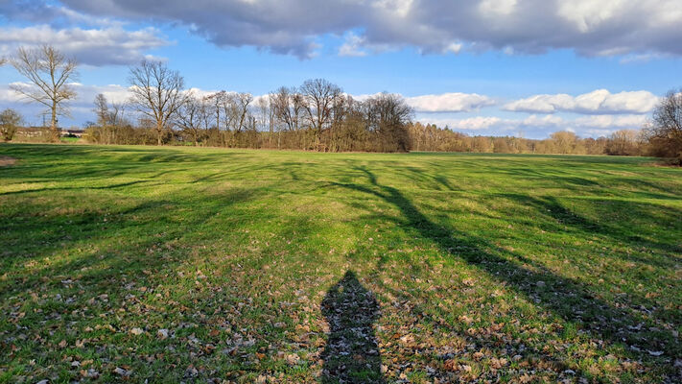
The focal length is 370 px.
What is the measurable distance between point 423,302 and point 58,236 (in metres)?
12.8

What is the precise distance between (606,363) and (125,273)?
37.1 ft

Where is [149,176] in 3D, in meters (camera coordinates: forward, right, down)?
(28.16, -14.71, -1.21)

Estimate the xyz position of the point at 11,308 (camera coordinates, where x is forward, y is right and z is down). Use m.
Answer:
(7.74, -6.93, 2.46)

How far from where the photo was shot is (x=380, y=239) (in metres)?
14.8

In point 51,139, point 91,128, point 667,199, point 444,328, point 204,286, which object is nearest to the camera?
point 444,328

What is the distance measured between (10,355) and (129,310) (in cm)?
219

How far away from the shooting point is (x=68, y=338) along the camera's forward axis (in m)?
6.80

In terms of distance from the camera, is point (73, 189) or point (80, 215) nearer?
point (80, 215)

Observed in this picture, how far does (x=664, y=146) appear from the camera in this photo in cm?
5709

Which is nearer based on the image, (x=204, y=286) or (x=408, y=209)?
(x=204, y=286)

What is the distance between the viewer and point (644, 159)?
71.1 m

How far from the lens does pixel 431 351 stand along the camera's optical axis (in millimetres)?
7051

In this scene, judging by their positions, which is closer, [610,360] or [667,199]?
[610,360]

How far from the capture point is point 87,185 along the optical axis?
22.3 m

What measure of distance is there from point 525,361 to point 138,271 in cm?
985

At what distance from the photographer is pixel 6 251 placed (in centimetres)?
1122

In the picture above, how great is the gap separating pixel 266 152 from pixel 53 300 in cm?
5823

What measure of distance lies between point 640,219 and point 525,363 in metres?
16.5

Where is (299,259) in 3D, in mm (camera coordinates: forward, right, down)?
(12391, -1392, 2282)

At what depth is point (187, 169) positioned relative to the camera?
3328 centimetres

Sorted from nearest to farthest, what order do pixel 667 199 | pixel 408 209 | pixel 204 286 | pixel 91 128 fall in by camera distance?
pixel 204 286 → pixel 408 209 → pixel 667 199 → pixel 91 128

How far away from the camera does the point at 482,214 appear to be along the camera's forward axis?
1934 cm
